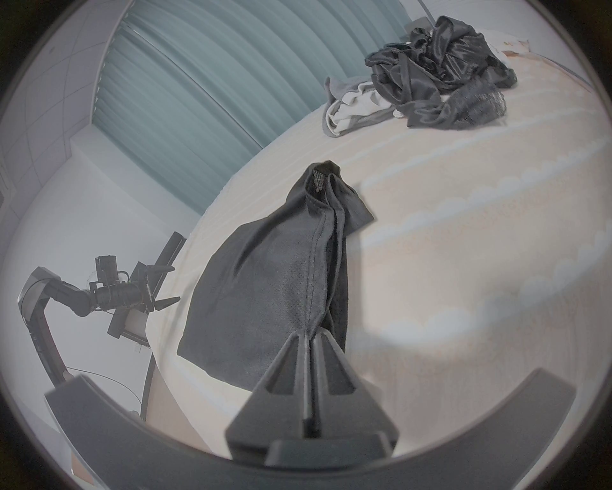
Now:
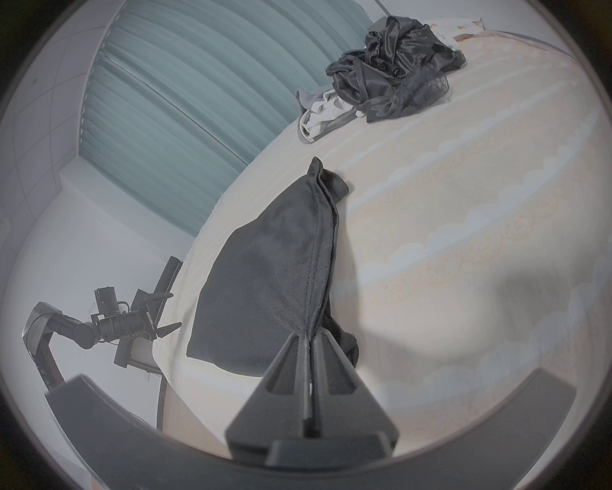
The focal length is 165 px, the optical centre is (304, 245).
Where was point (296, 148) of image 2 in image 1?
[318, 140]
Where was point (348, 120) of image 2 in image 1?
[383, 118]
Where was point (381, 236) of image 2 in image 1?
[421, 289]
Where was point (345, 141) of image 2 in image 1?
[379, 144]
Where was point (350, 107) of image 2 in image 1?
[388, 105]
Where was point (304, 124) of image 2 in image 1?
[331, 115]
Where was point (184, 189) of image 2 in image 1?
[195, 166]
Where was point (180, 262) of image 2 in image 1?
[183, 239]
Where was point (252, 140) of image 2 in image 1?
[269, 124]
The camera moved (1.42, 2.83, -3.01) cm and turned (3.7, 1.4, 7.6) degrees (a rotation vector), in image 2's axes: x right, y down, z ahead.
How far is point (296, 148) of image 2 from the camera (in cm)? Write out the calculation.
In image 1: (318, 140)
Lens distortion: too large to triangulate
Depth by eye ≈ 42.3 cm
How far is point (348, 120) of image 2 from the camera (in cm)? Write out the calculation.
In image 1: (383, 118)
Lens distortion: too large to triangulate
Depth by eye ≈ 27.4 cm
